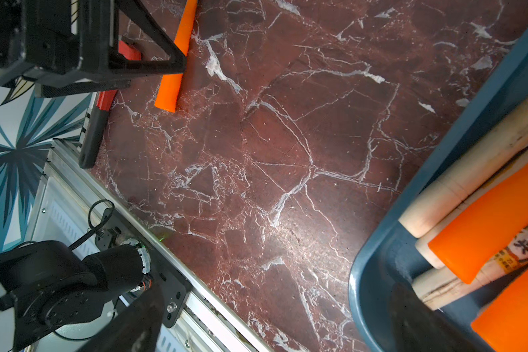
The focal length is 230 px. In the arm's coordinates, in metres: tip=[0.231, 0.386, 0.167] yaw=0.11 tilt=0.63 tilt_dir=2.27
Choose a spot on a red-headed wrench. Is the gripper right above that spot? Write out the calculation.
Red-headed wrench: at (105, 98)
Spot straight below the gripper: (330, 226)
Offset right in the picture ~ -0.355 m
Offset up in the picture ~ 0.165 m
Picture right, in the arm's axes = (cos(yaw), sin(yaw)) = (cos(0.11), sin(0.11)) = (0.994, 0.110)
Picture up, in the arm's axes = (-sin(yaw), cos(yaw)) = (-0.110, 0.994)
Move = offset right * picture right + offset up * picture up = -0.355 * (0.994, 0.110) + 0.165 * (-0.110, 0.994) = (-0.371, 0.125) m
Target = tip + move = (0.231, 0.386) + (-0.371, 0.125) = (-0.140, 0.511) m
Length of the move = sqrt((-0.371)**2 + 0.125**2) = 0.391 m
Lined up (within 0.02 m)? 0.391 >= 0.02, so no
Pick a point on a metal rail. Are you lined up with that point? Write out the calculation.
Metal rail: at (201, 302)
Spot straight below the gripper: (330, 226)
Offset right in the picture ~ -0.174 m
Offset up in the picture ~ -0.113 m
Picture right, in the arm's axes = (cos(yaw), sin(yaw)) = (cos(0.11), sin(0.11)) = (0.994, 0.110)
Picture up, in the arm's axes = (-sin(yaw), cos(yaw)) = (-0.110, 0.994)
Move = offset right * picture right + offset up * picture up = -0.174 * (0.994, 0.110) + (-0.113) * (-0.110, 0.994) = (-0.161, -0.131) m
Target = tip + move = (0.231, 0.386) + (-0.161, -0.131) = (0.070, 0.255) m
Length of the move = sqrt((-0.161)**2 + (-0.131)**2) = 0.208 m
Lined up (within 0.02 m)? 0.208 >= 0.02, so no
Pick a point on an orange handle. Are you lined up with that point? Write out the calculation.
Orange handle: at (170, 90)
Spot straight below the gripper: (330, 226)
Offset right in the picture ~ -0.207 m
Offset up in the picture ~ 0.156 m
Picture right, in the arm's axes = (cos(yaw), sin(yaw)) = (cos(0.11), sin(0.11)) = (0.994, 0.110)
Picture up, in the arm's axes = (-sin(yaw), cos(yaw)) = (-0.110, 0.994)
Move = offset right * picture right + offset up * picture up = -0.207 * (0.994, 0.110) + 0.156 * (-0.110, 0.994) = (-0.223, 0.132) m
Target = tip + move = (0.231, 0.386) + (-0.223, 0.132) = (0.008, 0.518) m
Length of the move = sqrt((-0.223)**2 + 0.132**2) = 0.259 m
Lined up (within 0.02 m)? 0.259 >= 0.02, so no
